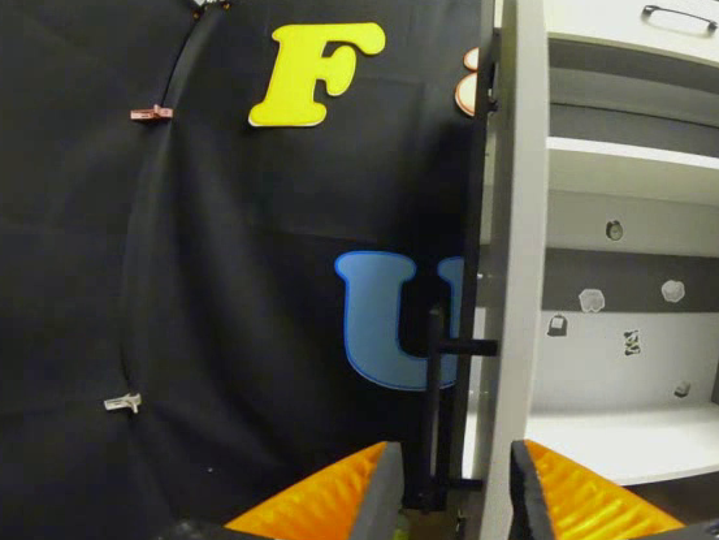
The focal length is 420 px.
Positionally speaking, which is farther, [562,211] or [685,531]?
[562,211]

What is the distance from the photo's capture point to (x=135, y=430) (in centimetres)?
81.3

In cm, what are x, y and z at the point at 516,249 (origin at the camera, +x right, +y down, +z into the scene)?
(6.6, -1.0, 16.7)

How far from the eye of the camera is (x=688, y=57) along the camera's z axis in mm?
339

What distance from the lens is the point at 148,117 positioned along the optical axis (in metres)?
0.795

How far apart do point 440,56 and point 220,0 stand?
65.0 centimetres

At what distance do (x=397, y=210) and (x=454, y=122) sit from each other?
234 millimetres

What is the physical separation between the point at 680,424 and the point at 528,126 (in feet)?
2.244

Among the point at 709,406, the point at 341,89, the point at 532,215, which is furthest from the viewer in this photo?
the point at 341,89

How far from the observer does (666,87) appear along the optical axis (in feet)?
1.472

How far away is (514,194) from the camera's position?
16.6 centimetres

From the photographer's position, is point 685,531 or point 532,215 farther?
point 532,215

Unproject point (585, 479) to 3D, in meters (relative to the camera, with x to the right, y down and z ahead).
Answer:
(0.061, 0.072, 0.094)

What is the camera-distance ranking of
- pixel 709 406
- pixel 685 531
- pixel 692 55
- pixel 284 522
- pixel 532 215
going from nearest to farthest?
pixel 685 531
pixel 284 522
pixel 532 215
pixel 692 55
pixel 709 406

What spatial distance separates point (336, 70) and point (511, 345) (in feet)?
2.741

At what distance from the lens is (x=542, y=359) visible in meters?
0.675

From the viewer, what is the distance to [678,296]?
1.964 ft

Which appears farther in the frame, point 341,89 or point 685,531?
point 341,89

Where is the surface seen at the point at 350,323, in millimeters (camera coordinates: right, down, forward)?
(-20, 118, 813)

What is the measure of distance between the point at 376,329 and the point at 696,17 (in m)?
0.818

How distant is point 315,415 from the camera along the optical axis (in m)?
0.833

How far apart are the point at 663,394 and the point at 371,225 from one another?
69.3 cm

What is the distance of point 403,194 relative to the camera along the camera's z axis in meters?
0.789
